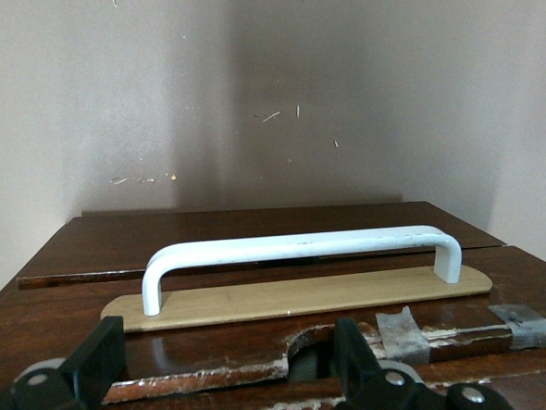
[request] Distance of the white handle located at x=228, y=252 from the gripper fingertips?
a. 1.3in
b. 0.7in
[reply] a.
